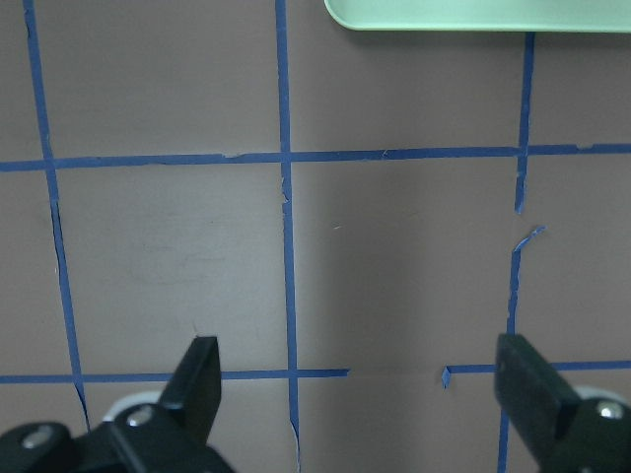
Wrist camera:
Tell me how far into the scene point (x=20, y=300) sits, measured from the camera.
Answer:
0.488 m
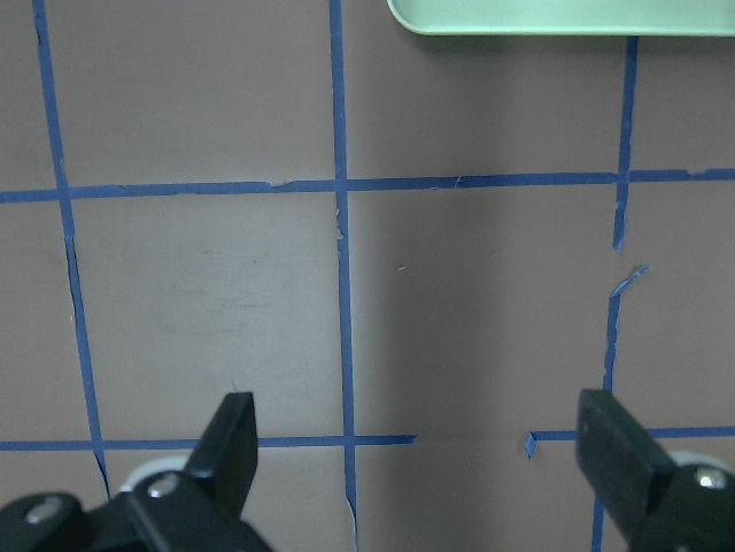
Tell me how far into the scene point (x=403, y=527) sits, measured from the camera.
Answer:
0.521 m
